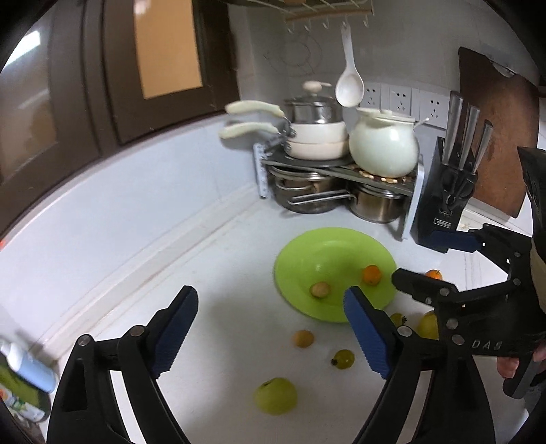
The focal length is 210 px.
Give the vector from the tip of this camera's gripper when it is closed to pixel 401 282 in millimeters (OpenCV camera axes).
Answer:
(97, 2, 0)

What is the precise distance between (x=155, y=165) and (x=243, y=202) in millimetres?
262

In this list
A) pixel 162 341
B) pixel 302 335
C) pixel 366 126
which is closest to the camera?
pixel 162 341

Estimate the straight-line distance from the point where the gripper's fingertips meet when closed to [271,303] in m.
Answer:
0.219

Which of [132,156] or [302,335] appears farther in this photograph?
[132,156]

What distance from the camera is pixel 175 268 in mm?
416

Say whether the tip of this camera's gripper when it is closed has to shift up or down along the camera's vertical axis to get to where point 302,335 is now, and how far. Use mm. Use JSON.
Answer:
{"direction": "down", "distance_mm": 105}

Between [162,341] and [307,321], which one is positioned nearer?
[162,341]

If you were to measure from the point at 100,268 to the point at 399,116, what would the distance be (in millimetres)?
627

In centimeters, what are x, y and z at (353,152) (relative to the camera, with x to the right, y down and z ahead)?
(16.9, -16.3, 38.6)

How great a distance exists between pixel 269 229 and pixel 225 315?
23.7cm

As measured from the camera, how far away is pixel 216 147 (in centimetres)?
44.5

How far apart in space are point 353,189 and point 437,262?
0.264 meters

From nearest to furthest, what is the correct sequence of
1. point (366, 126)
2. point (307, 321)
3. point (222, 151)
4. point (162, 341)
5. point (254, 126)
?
point (162, 341) < point (307, 321) < point (366, 126) < point (254, 126) < point (222, 151)

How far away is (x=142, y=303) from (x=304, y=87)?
23.20 inches

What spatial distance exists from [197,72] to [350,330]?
0.645 m

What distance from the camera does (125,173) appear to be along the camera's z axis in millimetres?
303

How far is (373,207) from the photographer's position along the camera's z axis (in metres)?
0.448

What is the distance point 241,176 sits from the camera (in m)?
0.541

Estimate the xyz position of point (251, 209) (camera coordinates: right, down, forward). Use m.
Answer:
(-0.053, -0.063, 0.574)

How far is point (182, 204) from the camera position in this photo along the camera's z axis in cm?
42.9

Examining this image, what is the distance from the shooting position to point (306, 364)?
243 millimetres

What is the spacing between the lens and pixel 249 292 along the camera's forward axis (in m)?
0.356

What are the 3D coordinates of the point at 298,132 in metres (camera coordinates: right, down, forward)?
(0.064, -0.227, 0.437)

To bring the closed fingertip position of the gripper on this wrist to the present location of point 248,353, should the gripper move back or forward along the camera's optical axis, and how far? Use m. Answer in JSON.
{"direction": "forward", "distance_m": 0.135}

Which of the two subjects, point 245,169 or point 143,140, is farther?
point 245,169

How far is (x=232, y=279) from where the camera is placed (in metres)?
0.382
